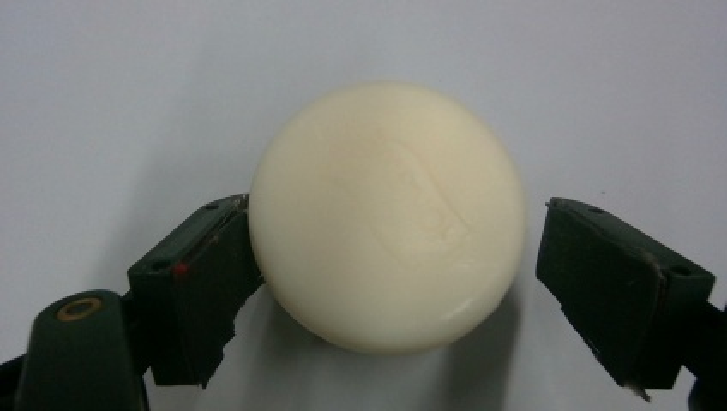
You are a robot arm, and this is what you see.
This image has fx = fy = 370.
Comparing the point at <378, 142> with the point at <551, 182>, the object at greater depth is the point at <551, 182>.
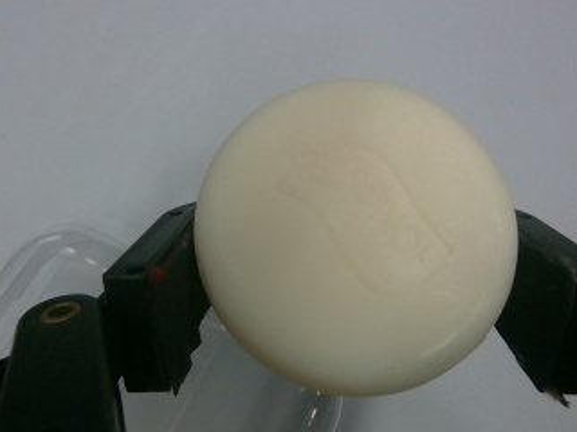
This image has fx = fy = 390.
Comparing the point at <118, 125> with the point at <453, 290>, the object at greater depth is the point at <118, 125>.
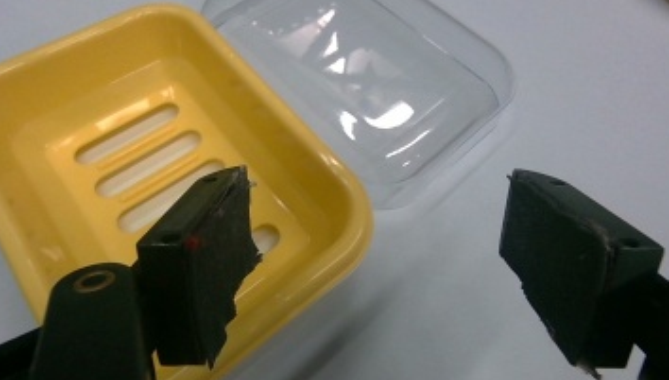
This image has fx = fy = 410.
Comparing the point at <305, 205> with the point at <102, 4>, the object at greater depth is the point at <102, 4>.
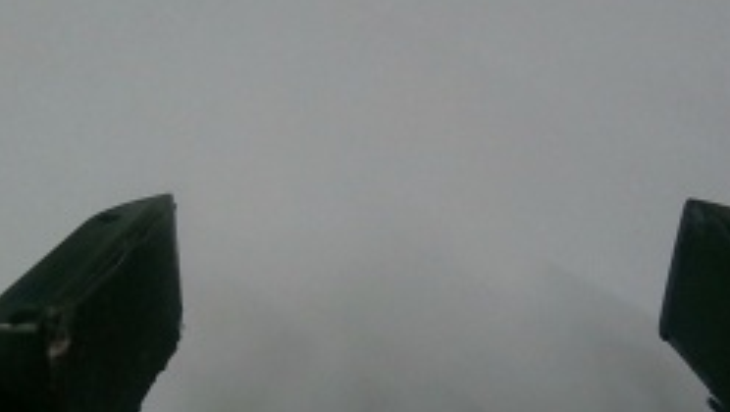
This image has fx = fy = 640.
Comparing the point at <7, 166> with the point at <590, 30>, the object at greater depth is the point at <590, 30>.
